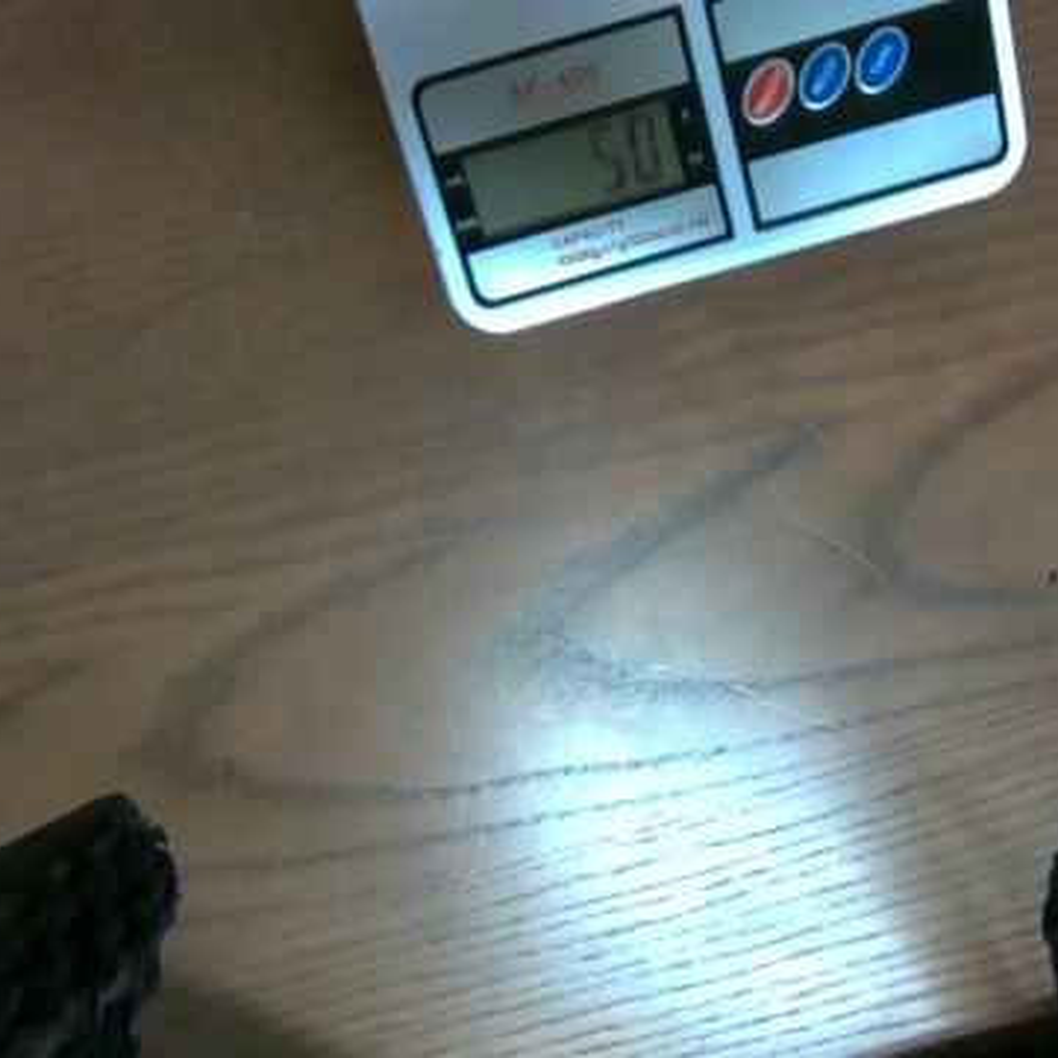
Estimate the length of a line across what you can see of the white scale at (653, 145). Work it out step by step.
Physical span: about 15.2 cm
Edges: (409, 166), (1018, 166)
Span in pixels = 1018 - 409 = 609 px
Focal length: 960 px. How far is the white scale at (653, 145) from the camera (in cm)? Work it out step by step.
Depth = focal length * physical span / span in pixels = 960 * 15.2 / 609 = 24.0 cm
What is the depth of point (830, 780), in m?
0.282
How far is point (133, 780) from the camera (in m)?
0.274
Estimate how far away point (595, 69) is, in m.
0.228
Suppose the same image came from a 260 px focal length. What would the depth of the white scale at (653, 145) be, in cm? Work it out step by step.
Depth = focal length * physical span / span in pixels = 260 * 15.2 / 609 = 6.5 cm
